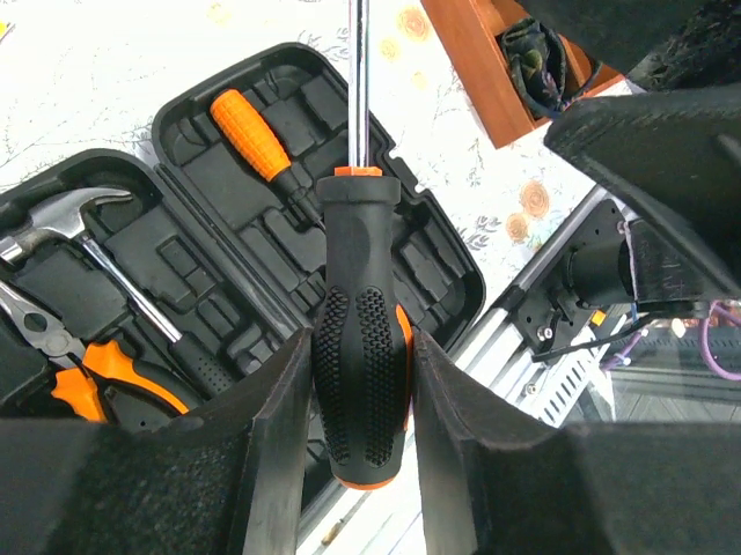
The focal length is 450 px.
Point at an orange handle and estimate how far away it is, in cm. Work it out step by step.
Location: (252, 134)
Edge pixels: (218, 95), (281, 173)
Apparent size = √((281 - 218)² + (173 - 95)²) = 100 px
Physical size ≈ 6.3 cm
Distance = focal length × physical size / apparent size = 450 × 6.3 / 100 = 28.4 cm
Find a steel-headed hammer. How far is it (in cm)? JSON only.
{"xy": [64, 213], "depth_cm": 25.0}
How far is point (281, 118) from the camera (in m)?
0.314
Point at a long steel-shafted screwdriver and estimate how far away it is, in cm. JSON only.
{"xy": [359, 243], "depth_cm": 12.5}
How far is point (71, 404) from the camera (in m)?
0.241
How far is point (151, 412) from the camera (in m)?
0.261
